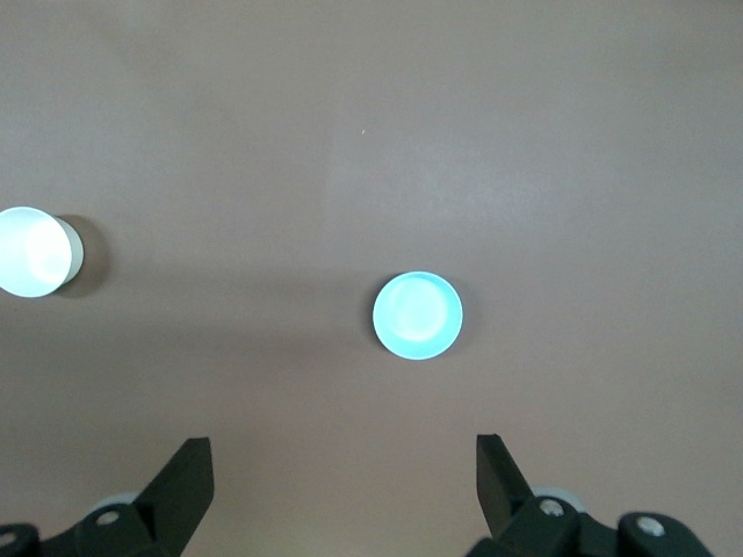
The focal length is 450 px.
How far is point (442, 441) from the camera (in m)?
0.663
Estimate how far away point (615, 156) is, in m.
0.612
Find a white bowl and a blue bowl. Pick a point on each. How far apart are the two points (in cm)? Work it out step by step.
White bowl: at (36, 252), depth: about 61.4 cm
Blue bowl: at (417, 315), depth: about 63.2 cm
Offset across the image: about 53.4 cm
Depth offset = 63.2 - 61.4 = 1.8 cm
Straight-line distance = sqrt(offset across the image^2 + depth offset^2) = sqrt(53.4^2 + 1.8^2) = 53.4 cm
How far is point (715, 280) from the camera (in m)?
0.629
